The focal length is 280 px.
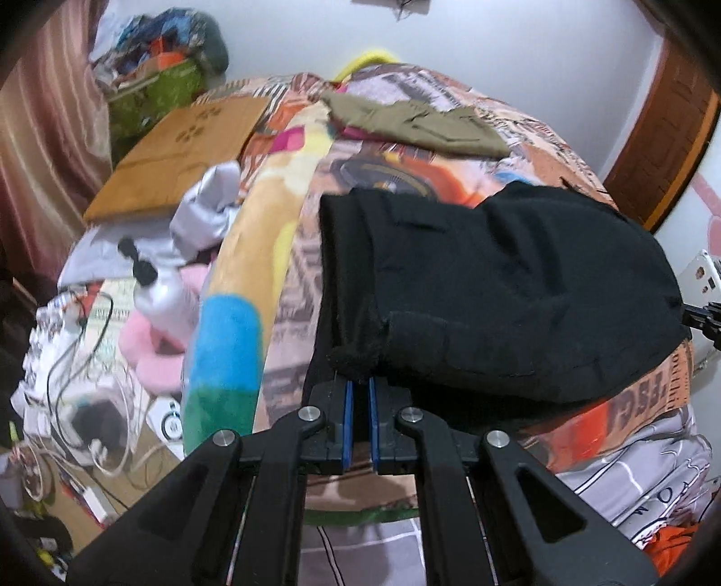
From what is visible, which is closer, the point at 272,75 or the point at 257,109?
the point at 257,109

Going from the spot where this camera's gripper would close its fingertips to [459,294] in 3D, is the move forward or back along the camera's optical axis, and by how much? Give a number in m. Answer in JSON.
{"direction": "forward", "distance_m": 0.035}

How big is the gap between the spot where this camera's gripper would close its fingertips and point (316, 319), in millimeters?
48

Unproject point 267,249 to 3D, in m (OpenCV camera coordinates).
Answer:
(-0.066, -0.030, 0.189)

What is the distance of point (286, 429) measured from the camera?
0.071m

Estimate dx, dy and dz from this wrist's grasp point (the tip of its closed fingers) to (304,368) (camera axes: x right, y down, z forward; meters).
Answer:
(-0.031, 0.007, 0.016)

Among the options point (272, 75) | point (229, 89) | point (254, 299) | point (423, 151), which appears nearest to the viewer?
point (254, 299)

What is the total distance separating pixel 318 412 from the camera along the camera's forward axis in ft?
0.255

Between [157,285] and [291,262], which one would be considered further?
[157,285]

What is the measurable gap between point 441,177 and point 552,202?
16.2 centimetres

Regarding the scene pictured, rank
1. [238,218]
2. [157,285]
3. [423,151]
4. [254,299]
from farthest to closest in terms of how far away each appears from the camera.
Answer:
[423,151], [157,285], [238,218], [254,299]

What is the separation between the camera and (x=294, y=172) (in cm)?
25.4

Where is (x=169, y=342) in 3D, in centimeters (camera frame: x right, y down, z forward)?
(-25.6, 6.9, 30.1)

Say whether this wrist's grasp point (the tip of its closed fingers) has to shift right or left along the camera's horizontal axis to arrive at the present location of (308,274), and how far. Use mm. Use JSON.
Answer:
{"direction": "left", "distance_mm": 35}

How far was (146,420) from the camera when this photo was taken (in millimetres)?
258

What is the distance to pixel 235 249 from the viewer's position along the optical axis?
0.189m

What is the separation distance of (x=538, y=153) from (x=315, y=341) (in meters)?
0.542

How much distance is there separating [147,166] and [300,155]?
41.8 centimetres

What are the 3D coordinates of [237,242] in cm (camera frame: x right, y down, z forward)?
(-9.3, -3.7, 19.2)

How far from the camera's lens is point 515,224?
0.657 feet

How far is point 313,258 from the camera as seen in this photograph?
0.192 m

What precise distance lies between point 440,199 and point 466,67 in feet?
5.317

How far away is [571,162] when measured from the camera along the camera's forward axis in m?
0.465

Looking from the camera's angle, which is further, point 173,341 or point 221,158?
point 221,158

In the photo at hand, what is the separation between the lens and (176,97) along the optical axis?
876 millimetres

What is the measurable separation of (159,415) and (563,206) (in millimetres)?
529

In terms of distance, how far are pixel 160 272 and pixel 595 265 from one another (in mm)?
435
